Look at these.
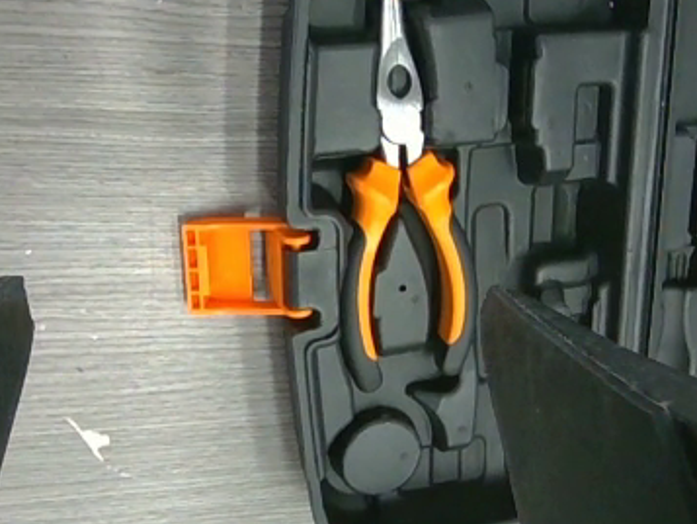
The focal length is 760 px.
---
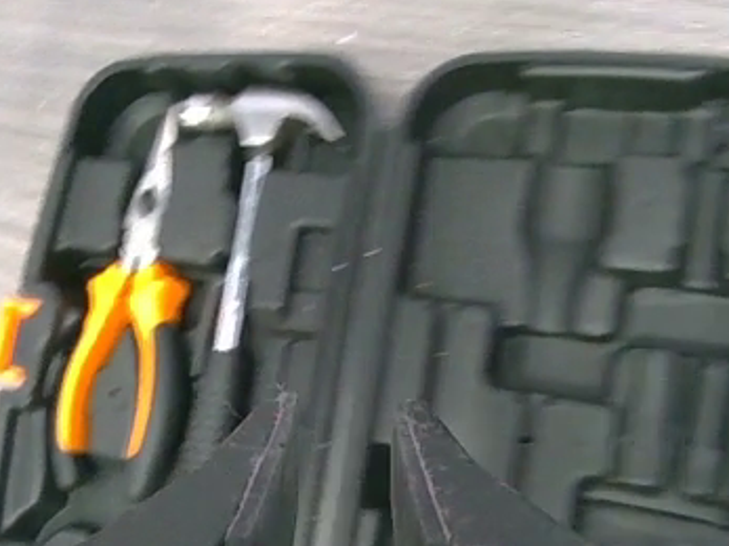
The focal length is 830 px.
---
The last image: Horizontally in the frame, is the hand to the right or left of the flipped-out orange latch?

Right.

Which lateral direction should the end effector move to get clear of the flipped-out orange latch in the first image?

Right.

